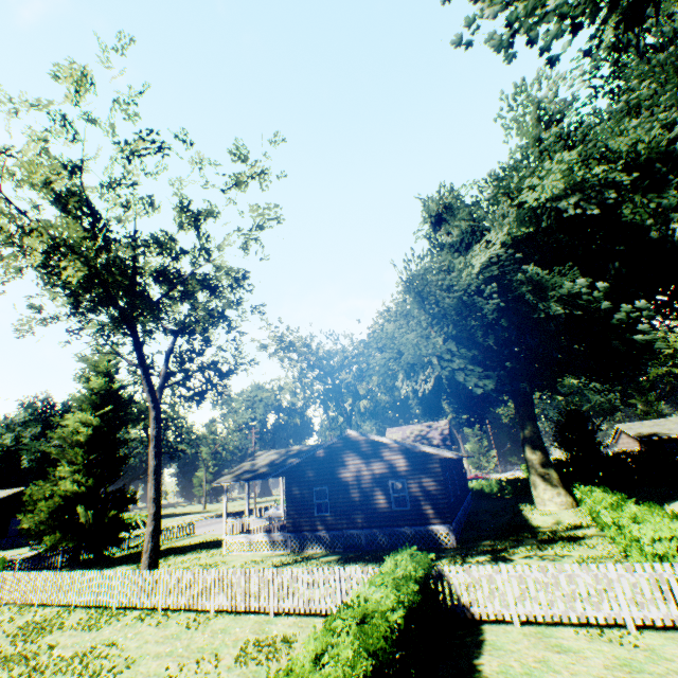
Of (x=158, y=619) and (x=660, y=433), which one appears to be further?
(x=660, y=433)

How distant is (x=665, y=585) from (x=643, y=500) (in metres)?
22.2

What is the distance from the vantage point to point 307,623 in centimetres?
1051

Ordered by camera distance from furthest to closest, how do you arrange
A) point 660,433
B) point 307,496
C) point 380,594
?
point 660,433 → point 307,496 → point 380,594

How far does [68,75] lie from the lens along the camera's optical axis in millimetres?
12352

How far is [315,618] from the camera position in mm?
10844

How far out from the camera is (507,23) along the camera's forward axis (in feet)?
21.8

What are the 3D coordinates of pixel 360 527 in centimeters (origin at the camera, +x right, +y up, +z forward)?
(128, -1105, 1992)

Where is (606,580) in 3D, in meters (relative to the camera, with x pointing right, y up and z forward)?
(6.70, -6.04, 8.49)

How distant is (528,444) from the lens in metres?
25.5

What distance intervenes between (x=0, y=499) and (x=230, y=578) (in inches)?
1930

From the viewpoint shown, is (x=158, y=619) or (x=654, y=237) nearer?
(x=158, y=619)

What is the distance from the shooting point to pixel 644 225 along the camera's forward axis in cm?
1931

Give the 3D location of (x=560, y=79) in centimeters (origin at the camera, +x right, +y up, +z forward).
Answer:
(1299, 1516, 1984)

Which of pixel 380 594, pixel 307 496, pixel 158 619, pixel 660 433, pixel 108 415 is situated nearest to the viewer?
pixel 380 594

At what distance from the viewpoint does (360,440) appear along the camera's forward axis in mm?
21516

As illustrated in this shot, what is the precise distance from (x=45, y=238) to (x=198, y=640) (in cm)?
1655

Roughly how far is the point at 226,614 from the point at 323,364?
37.3m

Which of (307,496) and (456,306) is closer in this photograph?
(456,306)

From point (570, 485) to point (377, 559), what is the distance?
55.8 ft

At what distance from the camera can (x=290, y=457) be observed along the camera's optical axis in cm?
2589

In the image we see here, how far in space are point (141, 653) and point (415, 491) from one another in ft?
45.7

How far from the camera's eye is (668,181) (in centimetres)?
2077
